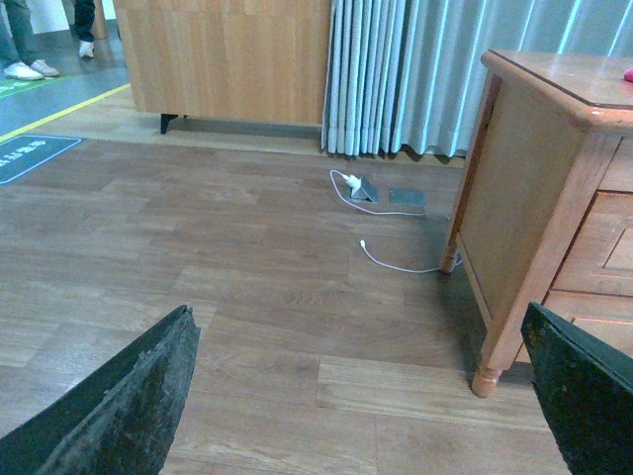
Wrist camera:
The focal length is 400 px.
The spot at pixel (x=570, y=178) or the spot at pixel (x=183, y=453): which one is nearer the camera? spot at pixel (x=570, y=178)
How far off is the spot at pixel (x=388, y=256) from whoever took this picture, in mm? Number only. 1082
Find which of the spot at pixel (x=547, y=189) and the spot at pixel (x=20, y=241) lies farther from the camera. spot at pixel (x=20, y=241)
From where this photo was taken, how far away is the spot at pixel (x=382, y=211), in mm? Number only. 1293
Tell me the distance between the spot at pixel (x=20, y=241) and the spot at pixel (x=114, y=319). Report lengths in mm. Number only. 458
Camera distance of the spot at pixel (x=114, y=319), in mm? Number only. 852
